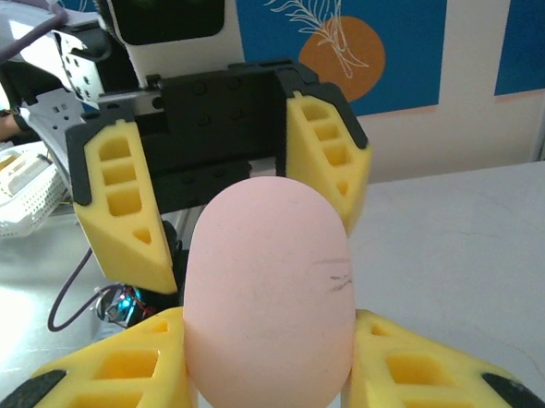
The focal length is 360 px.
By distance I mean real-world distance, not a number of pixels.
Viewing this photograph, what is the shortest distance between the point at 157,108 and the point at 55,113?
353 millimetres

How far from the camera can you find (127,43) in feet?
0.44

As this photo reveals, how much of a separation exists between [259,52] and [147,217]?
0.62m

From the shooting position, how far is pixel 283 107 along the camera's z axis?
0.16m

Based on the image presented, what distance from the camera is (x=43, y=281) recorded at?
65.3 cm

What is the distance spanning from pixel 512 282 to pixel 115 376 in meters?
0.56

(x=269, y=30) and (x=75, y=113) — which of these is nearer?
(x=75, y=113)

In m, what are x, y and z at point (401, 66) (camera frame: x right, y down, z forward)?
(0.244, -0.260, 0.683)

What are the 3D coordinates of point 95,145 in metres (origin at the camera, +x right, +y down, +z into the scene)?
(-0.067, -0.022, 0.134)

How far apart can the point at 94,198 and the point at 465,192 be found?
702mm

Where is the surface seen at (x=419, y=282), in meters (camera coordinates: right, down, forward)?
(0.211, 0.113, 0.520)

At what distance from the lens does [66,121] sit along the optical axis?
44.0 cm

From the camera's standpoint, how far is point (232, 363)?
80 millimetres

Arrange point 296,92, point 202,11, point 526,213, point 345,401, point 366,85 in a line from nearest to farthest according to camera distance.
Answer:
point 345,401
point 202,11
point 296,92
point 526,213
point 366,85

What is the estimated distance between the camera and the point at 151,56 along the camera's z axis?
159 mm

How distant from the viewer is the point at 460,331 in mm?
446

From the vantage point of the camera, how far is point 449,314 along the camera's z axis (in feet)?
1.54

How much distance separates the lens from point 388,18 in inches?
25.09

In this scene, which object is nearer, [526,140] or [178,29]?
[178,29]

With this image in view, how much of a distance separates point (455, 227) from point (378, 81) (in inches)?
12.11

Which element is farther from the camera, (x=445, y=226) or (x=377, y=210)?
(x=377, y=210)

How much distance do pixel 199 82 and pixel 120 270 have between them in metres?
0.09

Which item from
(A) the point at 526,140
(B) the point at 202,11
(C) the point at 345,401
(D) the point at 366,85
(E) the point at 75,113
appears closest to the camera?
(C) the point at 345,401
